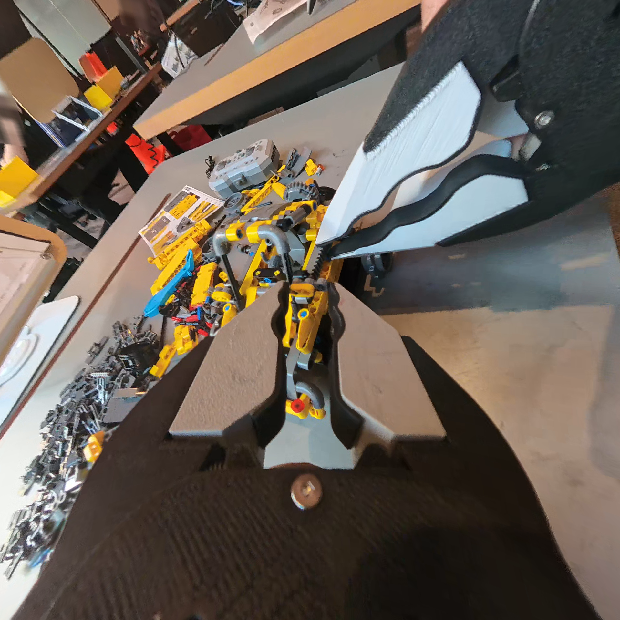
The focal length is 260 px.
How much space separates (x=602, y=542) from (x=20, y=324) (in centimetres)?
55.3

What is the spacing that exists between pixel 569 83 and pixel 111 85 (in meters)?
2.523

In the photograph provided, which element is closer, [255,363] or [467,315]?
[255,363]

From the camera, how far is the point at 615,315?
0.447 feet

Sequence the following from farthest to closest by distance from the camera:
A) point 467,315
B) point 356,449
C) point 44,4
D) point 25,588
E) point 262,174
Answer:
point 44,4, point 262,174, point 25,588, point 467,315, point 356,449

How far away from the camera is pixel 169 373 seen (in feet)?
0.260

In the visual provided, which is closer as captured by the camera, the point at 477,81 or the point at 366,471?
the point at 366,471

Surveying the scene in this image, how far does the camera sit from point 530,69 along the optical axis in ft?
0.267

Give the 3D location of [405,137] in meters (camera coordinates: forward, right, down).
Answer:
(0.105, 0.039, -0.069)

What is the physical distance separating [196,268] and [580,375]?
14.03 inches

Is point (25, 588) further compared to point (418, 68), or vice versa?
point (25, 588)

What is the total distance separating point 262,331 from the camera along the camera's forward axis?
9.6cm

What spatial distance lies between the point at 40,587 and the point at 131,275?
45.1 centimetres

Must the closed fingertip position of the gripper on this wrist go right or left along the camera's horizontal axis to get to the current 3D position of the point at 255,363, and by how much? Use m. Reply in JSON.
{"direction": "left", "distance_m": 0.017}

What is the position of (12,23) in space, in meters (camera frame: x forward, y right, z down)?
(1.149, -1.314, -1.264)

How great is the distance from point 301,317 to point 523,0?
13.6 cm

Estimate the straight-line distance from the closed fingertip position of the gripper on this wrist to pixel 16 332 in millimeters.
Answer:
418

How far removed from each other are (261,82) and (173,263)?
1.164ft

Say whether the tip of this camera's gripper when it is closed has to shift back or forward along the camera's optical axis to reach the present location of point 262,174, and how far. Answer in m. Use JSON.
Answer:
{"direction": "forward", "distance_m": 0.196}

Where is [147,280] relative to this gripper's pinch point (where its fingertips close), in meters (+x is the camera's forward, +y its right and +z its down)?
(0.228, -0.238, -0.028)

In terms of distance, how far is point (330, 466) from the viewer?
0.159 m

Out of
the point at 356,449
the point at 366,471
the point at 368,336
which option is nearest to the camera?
the point at 366,471

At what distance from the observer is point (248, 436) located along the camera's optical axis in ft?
0.220

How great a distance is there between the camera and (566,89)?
83mm

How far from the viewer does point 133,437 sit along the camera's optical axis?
0.205 feet

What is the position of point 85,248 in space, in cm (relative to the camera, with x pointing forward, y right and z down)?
(242.0, -208.6, -57.5)

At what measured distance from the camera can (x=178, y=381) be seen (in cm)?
7.7
